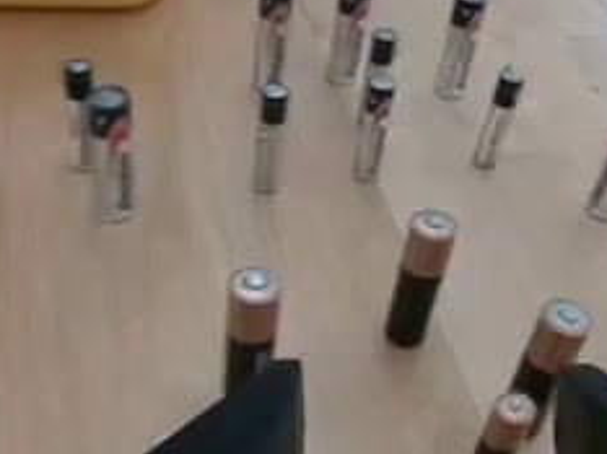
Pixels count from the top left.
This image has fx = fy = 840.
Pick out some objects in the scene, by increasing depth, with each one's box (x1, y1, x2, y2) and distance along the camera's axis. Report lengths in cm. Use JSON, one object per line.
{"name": "silver and black battery", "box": [223, 267, 280, 394], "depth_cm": 20.8}
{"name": "silver and black battery", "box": [508, 298, 591, 438], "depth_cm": 21.2}
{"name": "copper-top black battery", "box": [384, 210, 457, 348], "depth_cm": 23.3}
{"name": "silver and black battery", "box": [86, 86, 137, 223], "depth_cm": 25.6}
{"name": "silver and black battery", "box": [62, 60, 93, 174], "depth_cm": 27.5}
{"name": "silver and black battery", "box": [252, 83, 291, 195], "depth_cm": 28.2}
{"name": "silver and black battery", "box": [353, 75, 397, 182], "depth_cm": 29.7}
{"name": "silver and black battery", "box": [472, 65, 527, 171], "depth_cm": 31.1}
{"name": "silver and black battery", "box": [363, 29, 399, 83], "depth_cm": 32.0}

